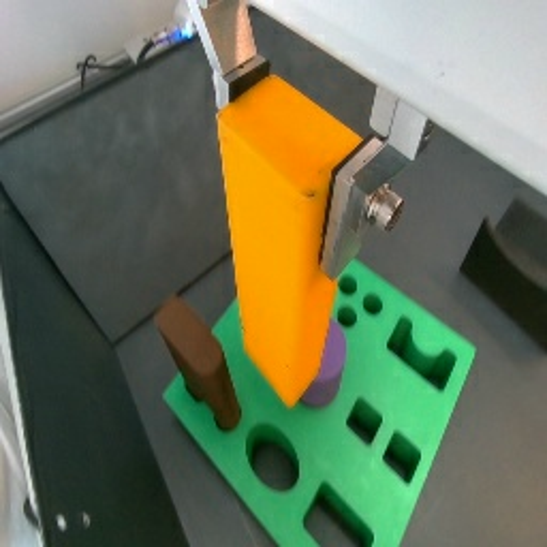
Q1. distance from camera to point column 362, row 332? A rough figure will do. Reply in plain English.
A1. Close to 0.36 meters.

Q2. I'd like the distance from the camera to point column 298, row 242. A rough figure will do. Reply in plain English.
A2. Looks like 0.13 meters.

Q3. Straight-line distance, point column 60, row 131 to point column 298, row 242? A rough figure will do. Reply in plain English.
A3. 0.38 meters or so.

